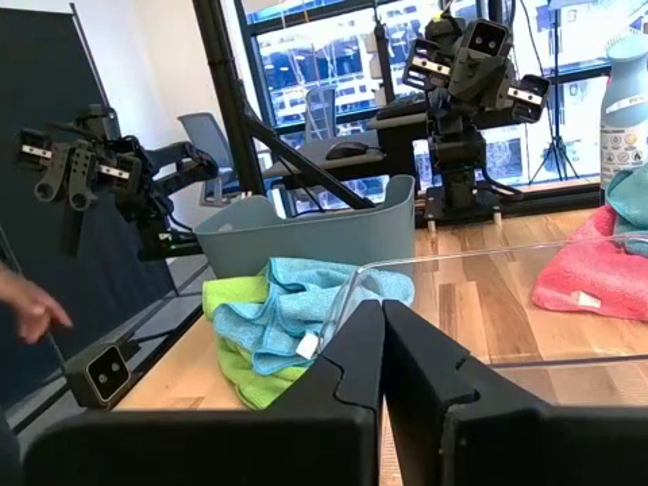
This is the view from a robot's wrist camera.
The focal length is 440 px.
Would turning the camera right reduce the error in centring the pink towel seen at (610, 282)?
Yes

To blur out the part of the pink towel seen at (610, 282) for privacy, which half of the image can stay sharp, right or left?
Left

